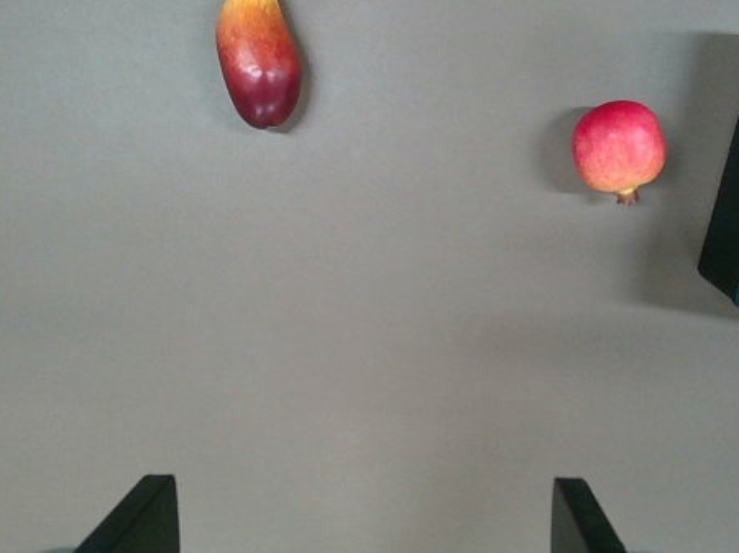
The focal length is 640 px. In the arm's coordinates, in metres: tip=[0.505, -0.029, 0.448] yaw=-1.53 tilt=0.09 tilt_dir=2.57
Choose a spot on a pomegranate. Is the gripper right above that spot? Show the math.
Pomegranate: at (619, 141)
Spot straight below the gripper: (417, 261)
Error right in the image ≈ 0.168 m
Error up in the image ≈ 0.107 m
Image right, in the arm's axes = (cos(yaw), sin(yaw)) = (cos(-1.53), sin(-1.53)) = (0.041, -0.999)
Image up, in the arm's axes = (-sin(yaw), cos(yaw)) = (0.999, 0.041)
Move = error right · image right + error up · image up = 0.168 · (0.041, -0.999) + 0.107 · (0.999, 0.041) = (0.114, -0.163) m
New position = tip + move = (0.505, -0.029) + (0.114, -0.163) = (0.619, -0.192) m
Length of the move = √(0.114² + (-0.163)²) = 0.199 m
Lined up (within 0.02 m)? 0.199 ≥ 0.02, so no
